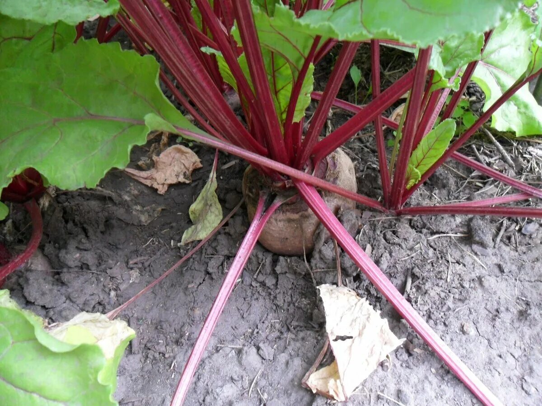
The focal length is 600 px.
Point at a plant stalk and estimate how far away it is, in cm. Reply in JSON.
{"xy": [282, 169], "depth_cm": 48.9}
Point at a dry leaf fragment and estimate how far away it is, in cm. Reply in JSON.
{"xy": [351, 342], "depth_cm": 47.5}
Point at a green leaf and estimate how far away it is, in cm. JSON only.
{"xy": [282, 57], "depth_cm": 45.9}
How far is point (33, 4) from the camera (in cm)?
42.0
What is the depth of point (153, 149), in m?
0.682
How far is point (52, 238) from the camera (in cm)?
58.7
